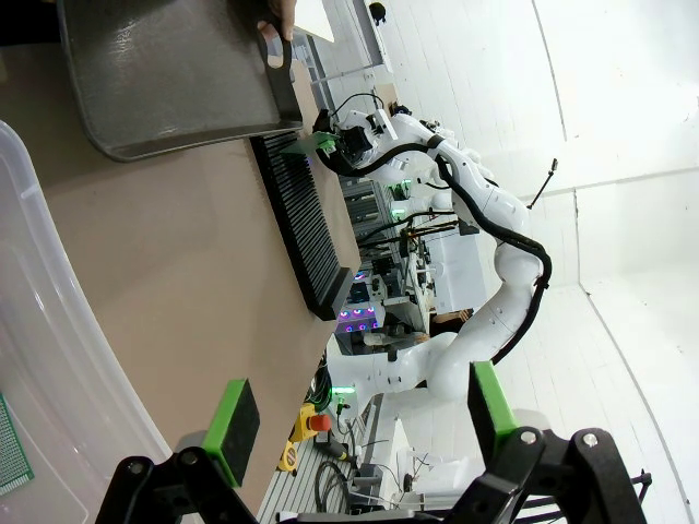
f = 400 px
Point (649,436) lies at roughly 238.6 cm from the camera.
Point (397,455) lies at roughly 130.9 cm from the camera.
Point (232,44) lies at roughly 48.3 cm from the camera.
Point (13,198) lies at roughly 16.2 cm from the camera.
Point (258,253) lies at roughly 59.7 cm from the camera.
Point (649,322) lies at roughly 346.3 cm from the camera.
